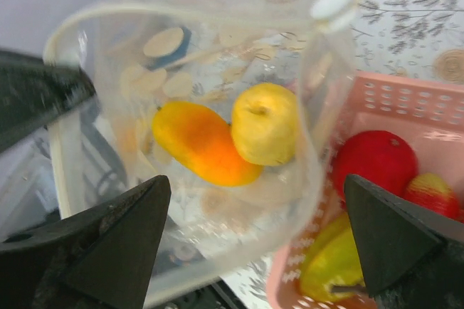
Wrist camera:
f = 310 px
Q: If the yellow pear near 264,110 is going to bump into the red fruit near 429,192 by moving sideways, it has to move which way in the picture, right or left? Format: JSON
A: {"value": "right"}
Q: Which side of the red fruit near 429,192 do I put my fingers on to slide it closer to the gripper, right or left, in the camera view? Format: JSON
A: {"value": "right"}
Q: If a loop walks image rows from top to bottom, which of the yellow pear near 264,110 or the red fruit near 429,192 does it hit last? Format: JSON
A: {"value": "the red fruit"}
